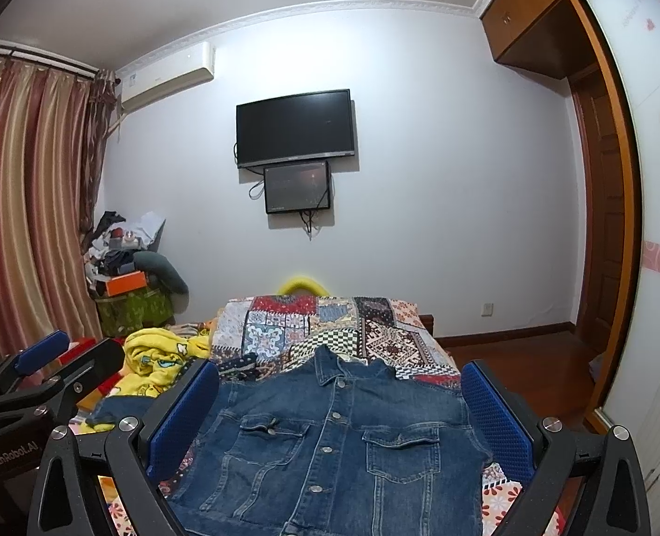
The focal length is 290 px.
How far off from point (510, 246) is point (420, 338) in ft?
4.027

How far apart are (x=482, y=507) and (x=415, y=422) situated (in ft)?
0.738

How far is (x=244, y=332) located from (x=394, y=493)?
724 millimetres

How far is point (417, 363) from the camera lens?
2.483 feet

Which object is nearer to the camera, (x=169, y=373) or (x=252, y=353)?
(x=169, y=373)

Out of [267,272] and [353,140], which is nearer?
[353,140]

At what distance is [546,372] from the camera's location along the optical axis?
1258 mm

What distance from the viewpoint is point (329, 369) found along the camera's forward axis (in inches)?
24.15

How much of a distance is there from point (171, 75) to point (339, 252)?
1761mm

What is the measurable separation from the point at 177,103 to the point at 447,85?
1868 millimetres

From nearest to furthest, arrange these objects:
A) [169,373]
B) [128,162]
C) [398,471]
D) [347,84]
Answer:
[398,471], [169,373], [347,84], [128,162]

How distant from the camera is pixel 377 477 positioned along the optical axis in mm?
318

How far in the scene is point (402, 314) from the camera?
105.1 cm

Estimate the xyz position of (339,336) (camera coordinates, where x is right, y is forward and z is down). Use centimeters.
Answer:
(2.8, 82.8, 20.2)

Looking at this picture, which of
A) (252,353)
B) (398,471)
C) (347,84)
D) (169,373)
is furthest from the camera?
(347,84)

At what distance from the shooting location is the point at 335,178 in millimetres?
1670

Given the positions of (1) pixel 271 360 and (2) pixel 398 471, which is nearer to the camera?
(2) pixel 398 471

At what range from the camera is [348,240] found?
1.741 meters

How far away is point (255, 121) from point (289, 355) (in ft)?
4.703

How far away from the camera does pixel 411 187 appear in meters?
1.640

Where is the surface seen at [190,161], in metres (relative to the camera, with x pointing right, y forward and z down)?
(-0.960, 1.716, -0.740)

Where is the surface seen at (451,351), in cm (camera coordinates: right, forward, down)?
(80.3, 172.4, 54.6)

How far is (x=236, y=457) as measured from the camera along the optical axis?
35.2cm
